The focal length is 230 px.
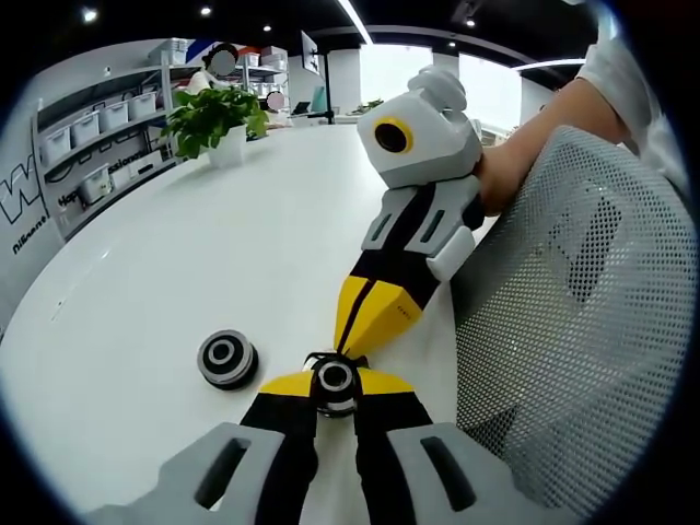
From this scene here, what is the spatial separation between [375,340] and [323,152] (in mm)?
652

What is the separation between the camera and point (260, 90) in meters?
2.650

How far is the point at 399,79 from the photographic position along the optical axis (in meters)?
3.624

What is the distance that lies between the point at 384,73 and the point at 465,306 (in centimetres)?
544.7

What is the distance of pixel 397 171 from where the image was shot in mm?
148

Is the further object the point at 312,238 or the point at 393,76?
the point at 393,76

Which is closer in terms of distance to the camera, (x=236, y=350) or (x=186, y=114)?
(x=236, y=350)

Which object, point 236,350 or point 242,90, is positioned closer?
point 236,350

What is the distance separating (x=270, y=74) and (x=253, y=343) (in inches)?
188.72

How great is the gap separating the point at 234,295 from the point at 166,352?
0.282ft

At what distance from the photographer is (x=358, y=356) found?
0.125 m

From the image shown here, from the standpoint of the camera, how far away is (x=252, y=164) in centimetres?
60.2

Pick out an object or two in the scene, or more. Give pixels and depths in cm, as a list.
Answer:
- metal wheel (334,376): 12.6 cm

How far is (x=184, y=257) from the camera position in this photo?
0.248 metres

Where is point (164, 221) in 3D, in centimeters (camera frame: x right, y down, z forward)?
(-36.2, -9.2, 34.8)

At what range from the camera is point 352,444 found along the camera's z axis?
0.104m

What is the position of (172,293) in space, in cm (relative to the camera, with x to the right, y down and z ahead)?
(-18.9, 2.8, 19.8)

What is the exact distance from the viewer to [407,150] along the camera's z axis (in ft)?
0.415
